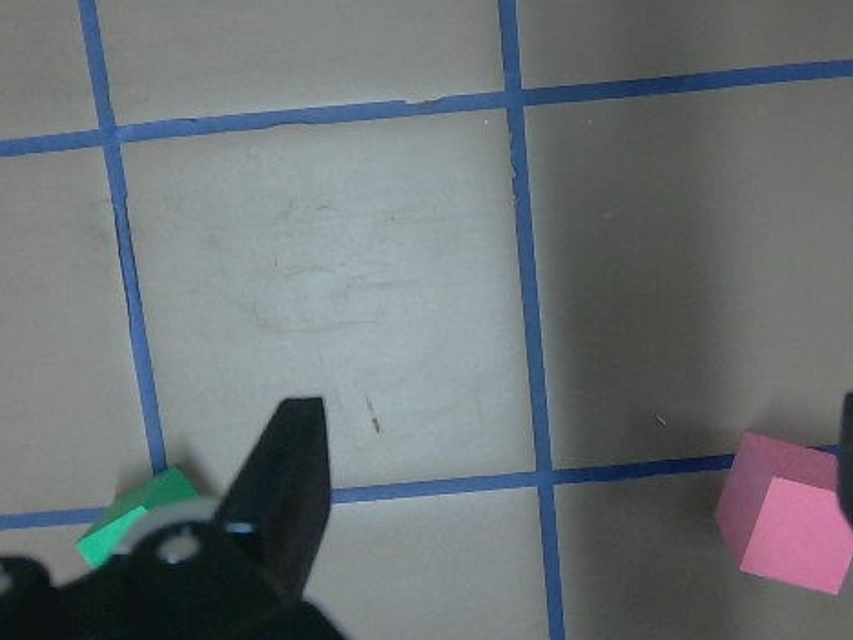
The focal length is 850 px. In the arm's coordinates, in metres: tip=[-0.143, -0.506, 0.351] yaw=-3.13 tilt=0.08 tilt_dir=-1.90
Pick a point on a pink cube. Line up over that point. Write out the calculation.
Pink cube: at (788, 535)
Spot straight below the gripper: (539, 191)
Gap right in the picture ~ 0.140 m
Gap up in the picture ~ -0.194 m
Picture right, in the arm's axes = (cos(yaw), sin(yaw)) = (cos(-3.13), sin(-3.13)) = (-1.000, -0.012)
Picture up, in the arm's axes = (-sin(yaw), cos(yaw)) = (0.012, -1.000)
Move = gap right * picture right + gap up * picture up = 0.140 * (-1.000, -0.012) + (-0.194) * (0.012, -1.000) = (-0.142, 0.192) m
Goal = tip + move = (-0.143, -0.506) + (-0.142, 0.192) = (-0.285, -0.314) m
Length of the move = sqrt((-0.142)**2 + 0.192**2) = 0.239 m
Lined up to begin with (within 0.02 m)? 0.239 >= 0.02, so no
